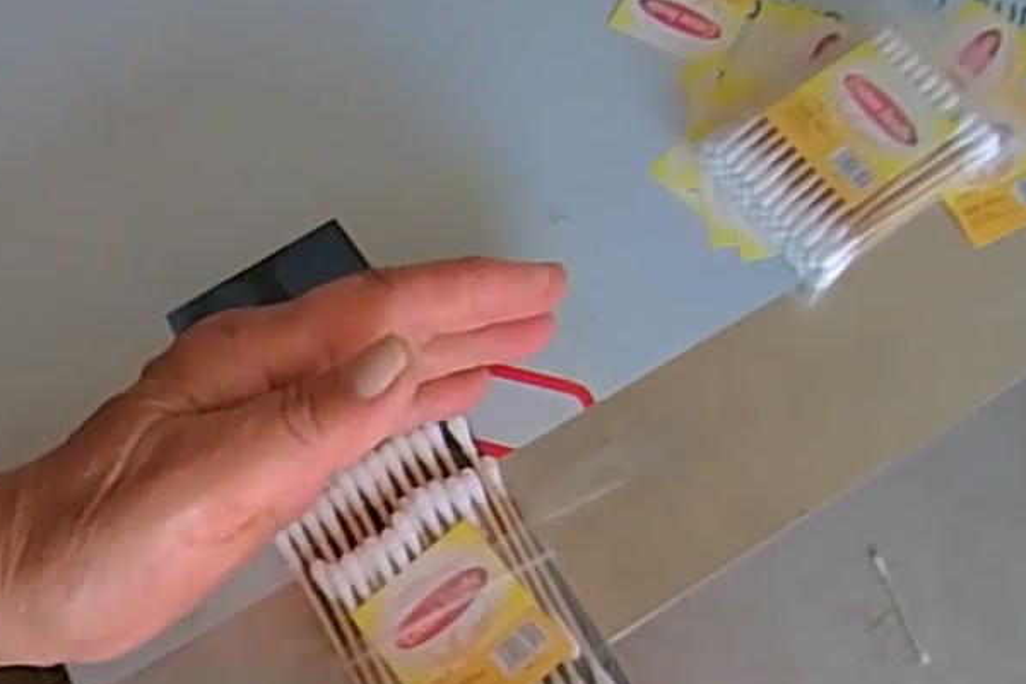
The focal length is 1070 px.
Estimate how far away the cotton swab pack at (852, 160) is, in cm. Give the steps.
Edges: (747, 226), (950, 76)
Real size: about 7.7 cm
Size in pixels = sqrt((950 - 747)^2 + (226 - 76)^2) = 252 px
Distance from the camera = focal length * real size / size in pixels = 1070 * 7.7 / 252 = 32.7 cm
